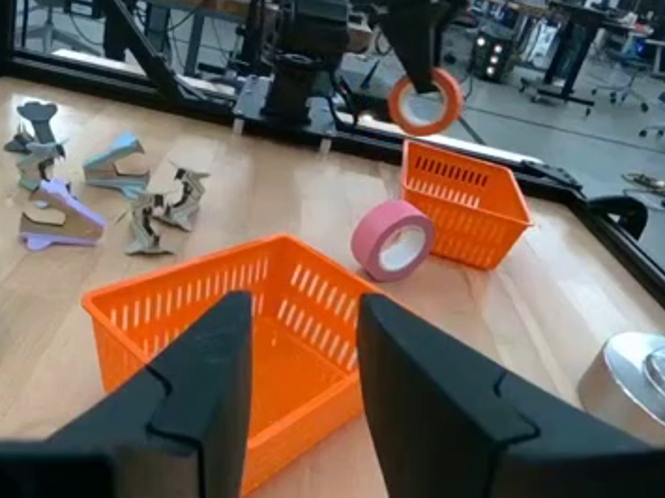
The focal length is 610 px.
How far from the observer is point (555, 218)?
2.420ft

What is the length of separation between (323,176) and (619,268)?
31.0 cm

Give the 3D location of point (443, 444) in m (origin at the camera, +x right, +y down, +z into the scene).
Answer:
(0.012, 0.022, 0.072)

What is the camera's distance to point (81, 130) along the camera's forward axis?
593mm

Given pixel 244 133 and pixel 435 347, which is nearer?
pixel 435 347

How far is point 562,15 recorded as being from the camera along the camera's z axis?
3993 millimetres

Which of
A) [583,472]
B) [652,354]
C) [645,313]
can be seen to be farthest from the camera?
[645,313]

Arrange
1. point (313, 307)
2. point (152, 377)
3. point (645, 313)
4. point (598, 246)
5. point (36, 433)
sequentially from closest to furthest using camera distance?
point (152, 377)
point (36, 433)
point (313, 307)
point (645, 313)
point (598, 246)

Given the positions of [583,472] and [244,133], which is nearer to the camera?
[583,472]

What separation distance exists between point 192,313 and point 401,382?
265 millimetres

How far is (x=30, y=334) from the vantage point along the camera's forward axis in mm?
320

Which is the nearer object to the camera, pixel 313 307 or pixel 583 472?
pixel 583 472

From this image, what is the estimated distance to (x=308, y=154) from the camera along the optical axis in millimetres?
704

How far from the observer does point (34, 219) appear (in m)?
0.419

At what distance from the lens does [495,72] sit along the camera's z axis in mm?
4114

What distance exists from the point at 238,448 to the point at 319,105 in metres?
0.718

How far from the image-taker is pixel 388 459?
91 millimetres

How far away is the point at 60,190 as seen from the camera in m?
0.428

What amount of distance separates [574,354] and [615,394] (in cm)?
7.8

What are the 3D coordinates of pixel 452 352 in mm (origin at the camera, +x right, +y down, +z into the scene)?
(15, 13, 82)

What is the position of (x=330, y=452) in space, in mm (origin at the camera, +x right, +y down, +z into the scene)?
(-2, 102, 313)

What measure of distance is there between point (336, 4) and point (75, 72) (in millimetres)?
324

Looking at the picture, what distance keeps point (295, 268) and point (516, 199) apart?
0.293 meters
